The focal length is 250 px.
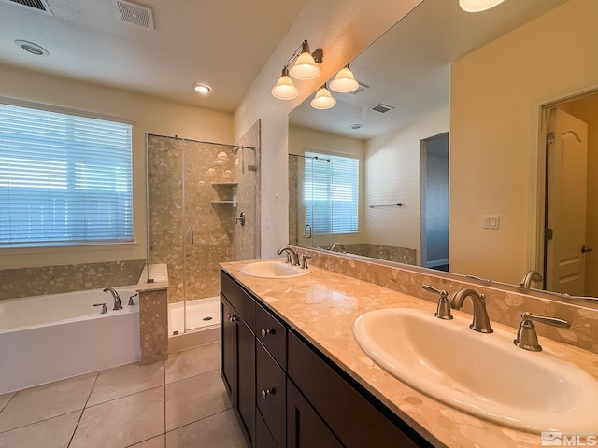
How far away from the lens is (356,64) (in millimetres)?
1306

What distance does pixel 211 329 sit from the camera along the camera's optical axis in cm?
244

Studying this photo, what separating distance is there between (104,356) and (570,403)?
2.68 m

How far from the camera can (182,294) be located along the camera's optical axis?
118 inches

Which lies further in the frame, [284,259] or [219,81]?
[219,81]

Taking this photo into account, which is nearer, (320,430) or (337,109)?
(320,430)

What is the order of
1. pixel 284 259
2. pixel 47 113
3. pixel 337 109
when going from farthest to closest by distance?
1. pixel 47 113
2. pixel 284 259
3. pixel 337 109

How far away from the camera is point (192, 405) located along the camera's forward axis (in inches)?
63.3

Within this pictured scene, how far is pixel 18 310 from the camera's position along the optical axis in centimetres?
224

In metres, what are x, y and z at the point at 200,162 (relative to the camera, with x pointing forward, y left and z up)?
(3.03, 1.20, 0.75)

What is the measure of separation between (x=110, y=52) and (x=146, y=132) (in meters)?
0.88

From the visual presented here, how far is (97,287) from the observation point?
2662mm

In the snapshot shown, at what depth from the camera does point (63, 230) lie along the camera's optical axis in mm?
2582

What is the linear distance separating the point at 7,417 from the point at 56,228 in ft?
5.63

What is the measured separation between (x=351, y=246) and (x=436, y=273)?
0.53 meters

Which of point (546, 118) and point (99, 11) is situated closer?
point (546, 118)

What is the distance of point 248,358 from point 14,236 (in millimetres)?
2832

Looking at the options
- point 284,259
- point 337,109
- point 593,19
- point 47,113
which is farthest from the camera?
point 47,113

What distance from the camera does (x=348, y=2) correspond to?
1.34m

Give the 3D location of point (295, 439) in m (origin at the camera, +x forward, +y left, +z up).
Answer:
(0.76, 0.01, -0.66)

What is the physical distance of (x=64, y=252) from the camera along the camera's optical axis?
101 inches

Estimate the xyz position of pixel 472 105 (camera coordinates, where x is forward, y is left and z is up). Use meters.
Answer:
(0.86, -0.60, 0.41)

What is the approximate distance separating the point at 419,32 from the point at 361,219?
0.87 metres
